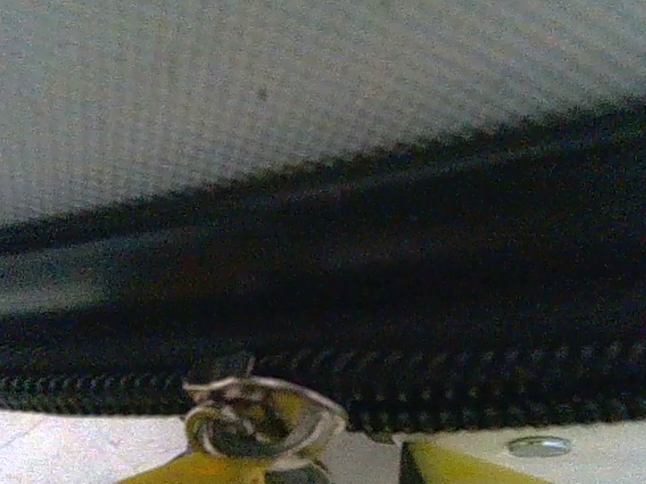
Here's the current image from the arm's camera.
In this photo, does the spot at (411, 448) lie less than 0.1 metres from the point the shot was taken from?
Yes.
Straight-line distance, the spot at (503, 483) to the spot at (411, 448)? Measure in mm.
About 16 millimetres apart.
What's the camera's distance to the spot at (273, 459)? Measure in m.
Roughly 0.070 metres from the viewpoint.
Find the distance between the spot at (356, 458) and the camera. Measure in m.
Maybe 0.165 metres.
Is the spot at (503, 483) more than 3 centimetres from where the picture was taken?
Yes.
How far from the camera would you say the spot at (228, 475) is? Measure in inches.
About 2.9 inches.
